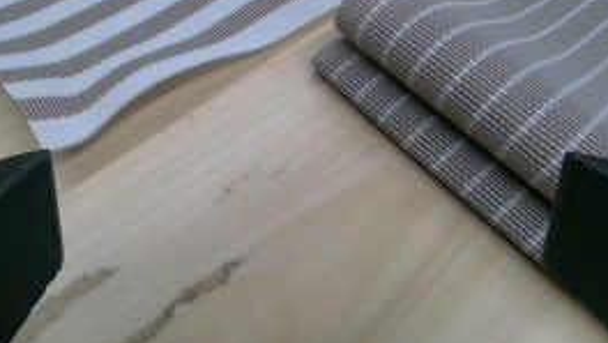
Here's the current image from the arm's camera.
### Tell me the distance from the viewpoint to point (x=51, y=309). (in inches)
~5.8 in

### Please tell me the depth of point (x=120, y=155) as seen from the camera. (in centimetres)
~17.6 cm

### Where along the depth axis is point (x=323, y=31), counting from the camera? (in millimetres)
~217 mm

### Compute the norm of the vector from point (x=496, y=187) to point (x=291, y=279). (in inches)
~3.0 in

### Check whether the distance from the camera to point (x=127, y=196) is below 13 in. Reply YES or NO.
YES

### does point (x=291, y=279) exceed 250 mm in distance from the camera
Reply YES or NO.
NO

